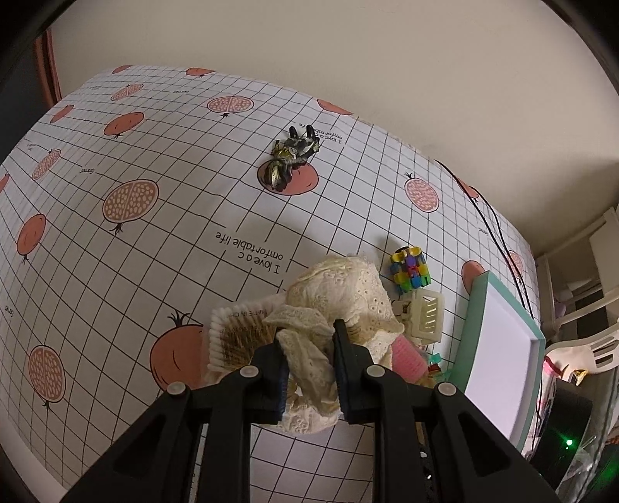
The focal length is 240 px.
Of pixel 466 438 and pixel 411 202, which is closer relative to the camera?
pixel 466 438

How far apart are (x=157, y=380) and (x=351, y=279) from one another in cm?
17.1

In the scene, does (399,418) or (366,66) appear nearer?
(399,418)

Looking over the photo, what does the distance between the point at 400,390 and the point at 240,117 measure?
361mm

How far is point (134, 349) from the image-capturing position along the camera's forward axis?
0.15 m

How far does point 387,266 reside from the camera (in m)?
0.25

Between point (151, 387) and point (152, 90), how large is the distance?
47.4 centimetres

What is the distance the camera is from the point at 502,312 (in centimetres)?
27.3

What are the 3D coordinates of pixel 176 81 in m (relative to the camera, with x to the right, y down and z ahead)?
(-0.251, -0.353, 0.298)

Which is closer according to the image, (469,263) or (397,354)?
(397,354)

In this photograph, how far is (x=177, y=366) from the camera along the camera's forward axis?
15.9cm

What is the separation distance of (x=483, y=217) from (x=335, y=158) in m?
0.30

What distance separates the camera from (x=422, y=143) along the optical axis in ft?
1.26

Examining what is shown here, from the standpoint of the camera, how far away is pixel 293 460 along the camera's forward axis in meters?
0.15

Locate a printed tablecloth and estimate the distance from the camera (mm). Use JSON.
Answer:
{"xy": [163, 248], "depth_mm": 192}

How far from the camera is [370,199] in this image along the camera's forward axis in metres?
0.28

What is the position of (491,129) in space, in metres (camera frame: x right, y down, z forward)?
(0.340, -0.255, 0.287)

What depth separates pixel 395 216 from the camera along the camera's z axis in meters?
0.28
